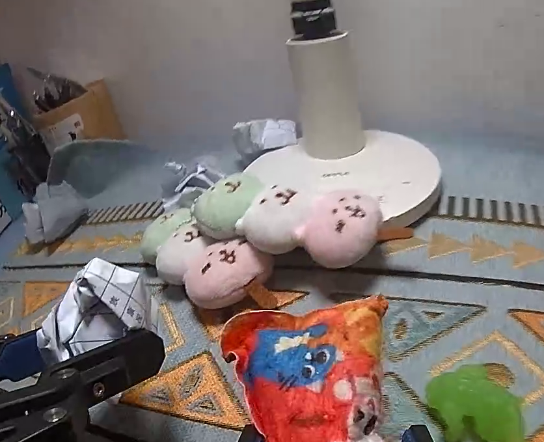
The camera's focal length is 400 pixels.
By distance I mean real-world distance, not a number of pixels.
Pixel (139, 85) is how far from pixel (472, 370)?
44.2 cm.
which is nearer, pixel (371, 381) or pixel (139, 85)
Pixel (371, 381).
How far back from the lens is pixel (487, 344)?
17.2 cm.
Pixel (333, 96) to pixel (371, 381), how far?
24.4 cm.
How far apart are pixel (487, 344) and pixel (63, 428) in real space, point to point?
18.6 cm.
